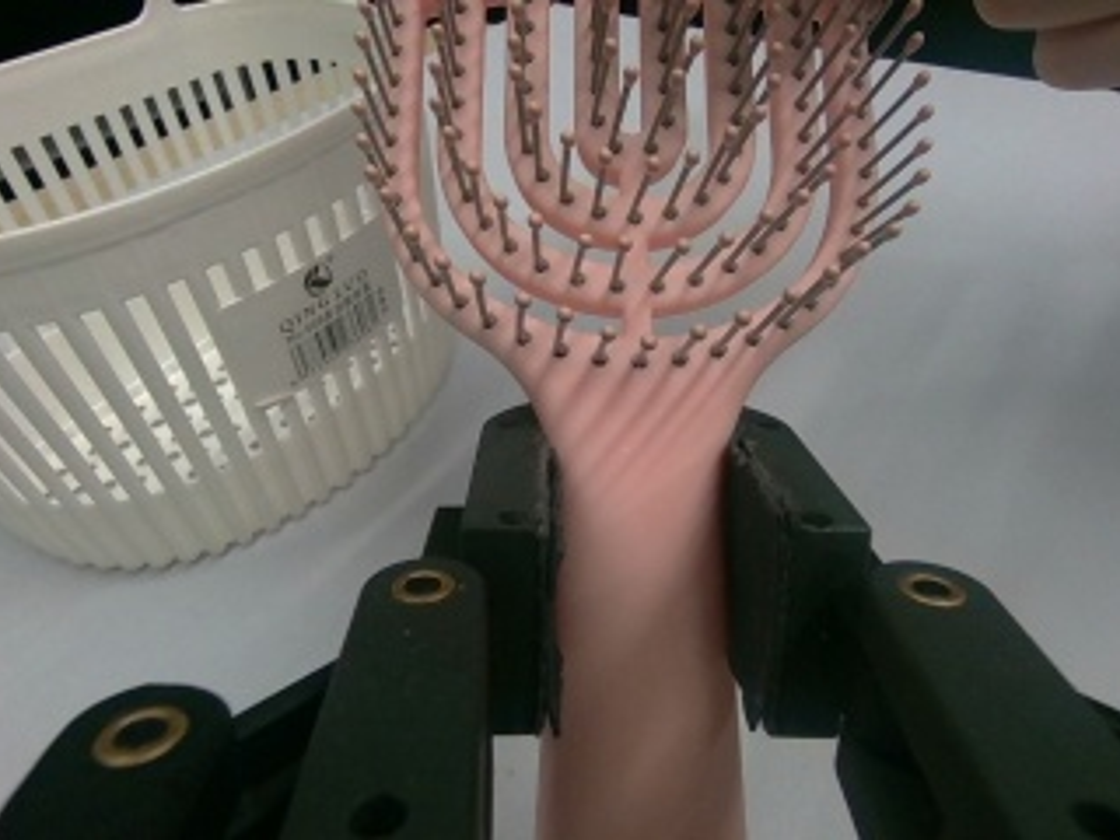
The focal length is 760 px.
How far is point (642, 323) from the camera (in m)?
0.086
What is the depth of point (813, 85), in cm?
8.9
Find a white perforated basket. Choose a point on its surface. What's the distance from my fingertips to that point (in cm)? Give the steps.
Where the fingertips would meet: pixel (628, 470), depth ≈ 11.4 cm
White perforated basket: pixel (124, 320), depth ≈ 15.0 cm
Ahead = object depth - fingertip depth = 15.0 - 11.4 = 3.6 cm
Right of the fingertips ≈ -9.7 cm
Down from the fingertips ≈ -2.7 cm
Distance = sqrt(ahead^2 + right^2 + down^2) = sqrt(3.6^2 + (-9.7)^2 + (-2.7)^2) = 10.7 cm
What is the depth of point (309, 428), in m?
0.197
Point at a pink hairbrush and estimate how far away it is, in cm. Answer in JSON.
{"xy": [607, 285], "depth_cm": 8.5}
